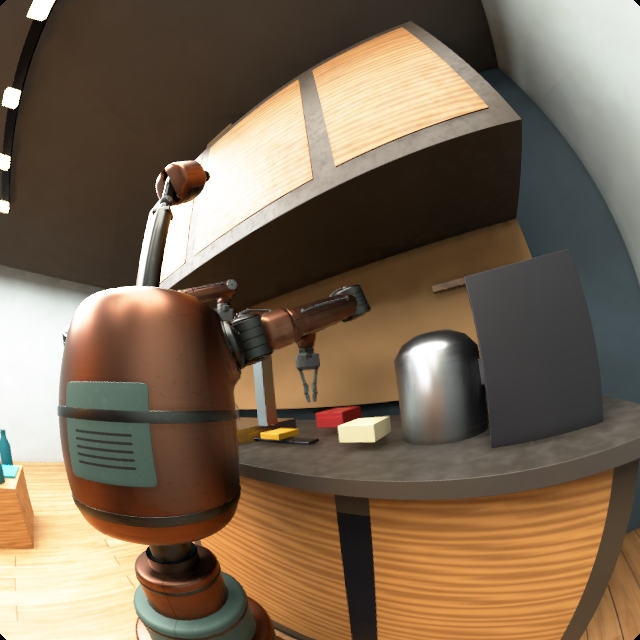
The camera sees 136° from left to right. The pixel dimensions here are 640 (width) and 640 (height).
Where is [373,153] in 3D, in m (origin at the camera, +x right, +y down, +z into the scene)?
(0.165, -0.514, 0.714)

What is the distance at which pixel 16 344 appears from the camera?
7.240ft

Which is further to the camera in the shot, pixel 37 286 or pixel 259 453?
pixel 37 286

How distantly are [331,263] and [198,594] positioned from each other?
1360mm

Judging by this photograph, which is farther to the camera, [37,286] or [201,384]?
[37,286]

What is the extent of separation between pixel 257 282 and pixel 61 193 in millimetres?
2485

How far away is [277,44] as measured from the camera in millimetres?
1013

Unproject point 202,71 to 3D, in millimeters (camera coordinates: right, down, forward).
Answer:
(-756, -1598, 1091)

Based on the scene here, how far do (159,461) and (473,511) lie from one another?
589 mm

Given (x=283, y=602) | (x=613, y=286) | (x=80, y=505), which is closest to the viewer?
(x=80, y=505)

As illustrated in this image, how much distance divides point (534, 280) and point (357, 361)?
972mm

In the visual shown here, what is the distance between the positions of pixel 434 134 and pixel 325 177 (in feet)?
1.244

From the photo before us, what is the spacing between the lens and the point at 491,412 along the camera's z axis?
460mm

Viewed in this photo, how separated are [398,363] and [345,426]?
22.8cm

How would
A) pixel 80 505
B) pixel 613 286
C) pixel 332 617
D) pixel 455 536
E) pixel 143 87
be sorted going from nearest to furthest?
pixel 80 505
pixel 455 536
pixel 332 617
pixel 613 286
pixel 143 87

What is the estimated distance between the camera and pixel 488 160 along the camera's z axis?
0.639 meters

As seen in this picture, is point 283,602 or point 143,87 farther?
point 143,87

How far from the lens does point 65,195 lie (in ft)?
5.388

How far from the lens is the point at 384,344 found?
1.264 metres

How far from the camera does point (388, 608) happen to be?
411 mm

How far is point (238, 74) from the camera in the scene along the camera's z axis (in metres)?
1.186

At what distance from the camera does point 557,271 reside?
411 mm

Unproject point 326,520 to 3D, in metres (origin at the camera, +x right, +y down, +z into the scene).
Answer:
(0.017, 0.524, 0.571)
